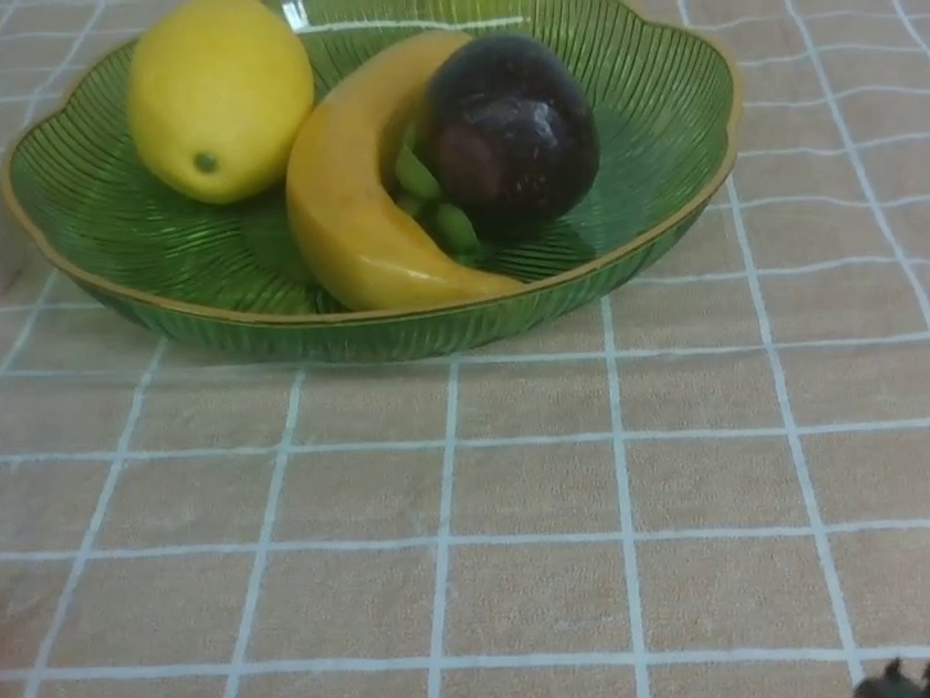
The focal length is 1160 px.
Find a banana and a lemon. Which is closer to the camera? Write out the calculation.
Banana: at (382, 267), depth ≈ 34.3 cm
Lemon: at (222, 94), depth ≈ 38.5 cm
Compare the depths: 34.3 < 38.5
Closer to the camera: banana
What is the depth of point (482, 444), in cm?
32.5
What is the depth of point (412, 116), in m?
0.398
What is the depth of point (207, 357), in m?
0.367
